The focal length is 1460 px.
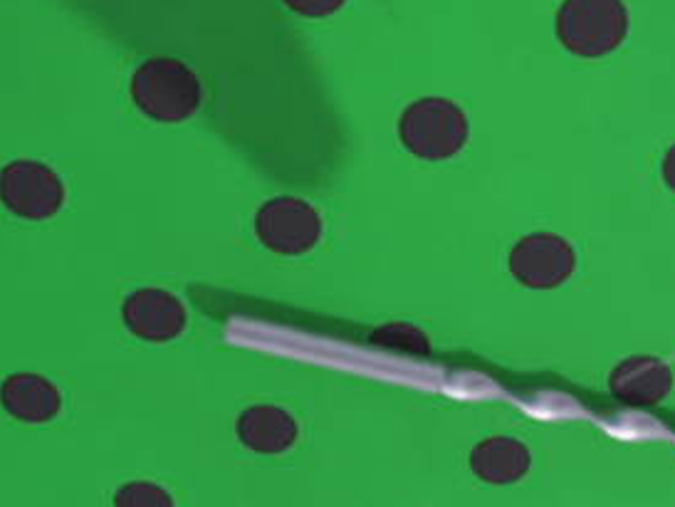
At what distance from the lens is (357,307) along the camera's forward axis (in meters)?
0.194

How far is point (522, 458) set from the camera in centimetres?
20.4

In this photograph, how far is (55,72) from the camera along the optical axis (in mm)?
180

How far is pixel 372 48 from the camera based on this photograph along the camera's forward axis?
175mm

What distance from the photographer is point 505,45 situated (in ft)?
0.567

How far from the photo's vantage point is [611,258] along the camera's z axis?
0.186 metres

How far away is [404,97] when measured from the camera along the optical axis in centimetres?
17.8
